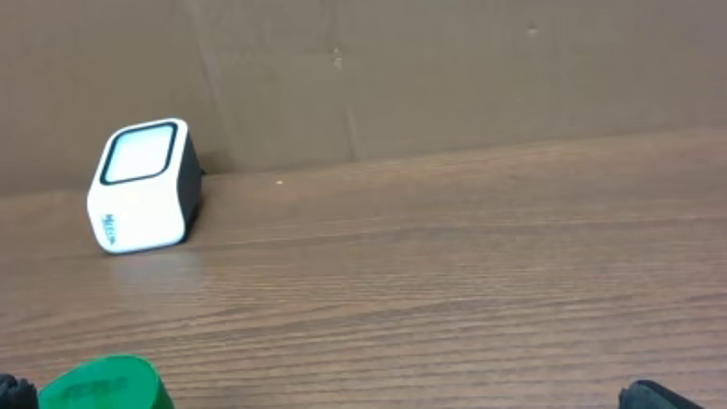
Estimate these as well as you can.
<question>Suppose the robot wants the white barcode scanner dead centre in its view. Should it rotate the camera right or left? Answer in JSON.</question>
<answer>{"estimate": "left"}</answer>
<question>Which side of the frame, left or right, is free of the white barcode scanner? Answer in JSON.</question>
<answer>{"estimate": "right"}</answer>
